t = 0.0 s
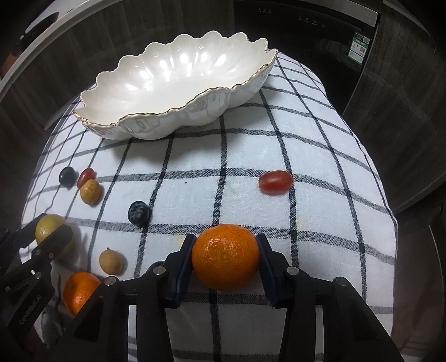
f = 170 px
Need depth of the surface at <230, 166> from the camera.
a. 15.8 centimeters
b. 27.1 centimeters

a

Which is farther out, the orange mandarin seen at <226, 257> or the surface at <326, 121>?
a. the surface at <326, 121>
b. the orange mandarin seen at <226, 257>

a

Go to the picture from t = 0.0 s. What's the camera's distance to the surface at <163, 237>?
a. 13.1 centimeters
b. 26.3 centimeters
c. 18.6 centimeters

a

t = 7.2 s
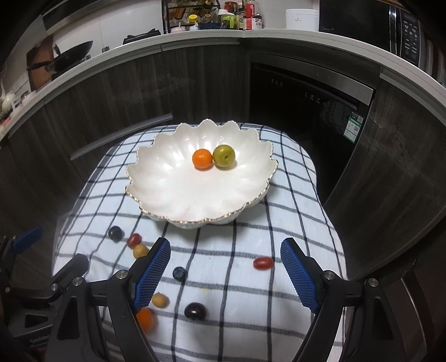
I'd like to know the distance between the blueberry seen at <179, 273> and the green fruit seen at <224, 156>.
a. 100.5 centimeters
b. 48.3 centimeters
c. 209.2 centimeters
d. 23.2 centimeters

d

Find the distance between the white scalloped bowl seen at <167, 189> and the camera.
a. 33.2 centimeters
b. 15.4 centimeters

a

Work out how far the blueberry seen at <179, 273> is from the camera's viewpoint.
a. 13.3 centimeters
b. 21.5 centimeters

b

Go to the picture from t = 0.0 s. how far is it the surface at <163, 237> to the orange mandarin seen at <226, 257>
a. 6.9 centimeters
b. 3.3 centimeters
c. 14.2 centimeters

a

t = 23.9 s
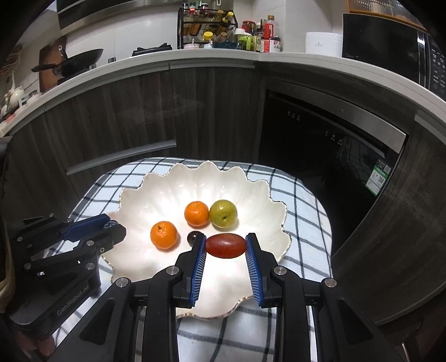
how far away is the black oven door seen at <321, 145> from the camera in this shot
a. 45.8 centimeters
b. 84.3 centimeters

a

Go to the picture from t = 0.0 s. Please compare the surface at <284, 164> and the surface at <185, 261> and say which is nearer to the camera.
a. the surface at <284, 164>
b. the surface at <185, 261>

b

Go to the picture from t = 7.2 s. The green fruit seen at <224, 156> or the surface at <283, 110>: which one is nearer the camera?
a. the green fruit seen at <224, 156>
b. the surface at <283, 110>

a

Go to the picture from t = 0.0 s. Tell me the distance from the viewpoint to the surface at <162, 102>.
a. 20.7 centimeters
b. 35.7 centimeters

a

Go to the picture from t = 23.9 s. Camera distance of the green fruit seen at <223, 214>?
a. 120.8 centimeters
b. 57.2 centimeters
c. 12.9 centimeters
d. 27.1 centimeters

d

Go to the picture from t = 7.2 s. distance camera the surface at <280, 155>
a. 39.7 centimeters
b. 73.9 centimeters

a

